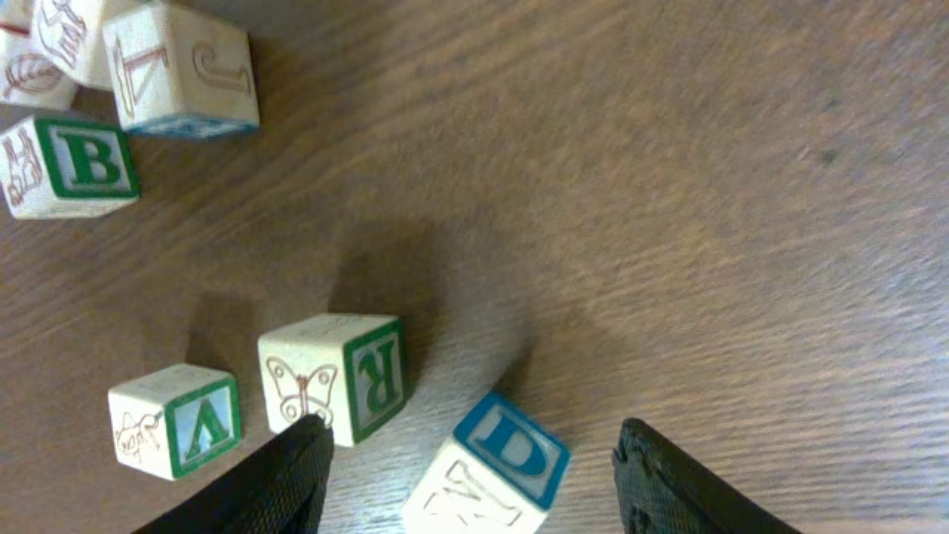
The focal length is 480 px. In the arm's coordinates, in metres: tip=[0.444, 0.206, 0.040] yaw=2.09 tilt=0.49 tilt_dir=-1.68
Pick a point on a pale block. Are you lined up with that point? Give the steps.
Pale block: pixel (172, 407)
Spot straight below the gripper: (538, 362)
Error right in the picture ≈ -0.122 m
Error up in the picture ≈ -0.026 m
Picture right, in the arm's axes = (cos(yaw), sin(yaw)) = (cos(2.09), sin(2.09)) = (-0.496, 0.868)
Picture up, in the arm's axes = (-sin(yaw), cos(yaw)) = (-0.868, -0.496)
Move = error right * picture right + error up * picture up = -0.122 * (-0.496, 0.868) + (-0.026) * (-0.868, -0.496) = (0.083, -0.093) m
Goal = tip + move = (0.444, 0.206) + (0.083, -0.093) = (0.527, 0.113) m
Length of the move = sqrt(0.083^2 + (-0.093)^2) = 0.125 m
Lined up (within 0.02 m)? 0.125 >= 0.02, so no
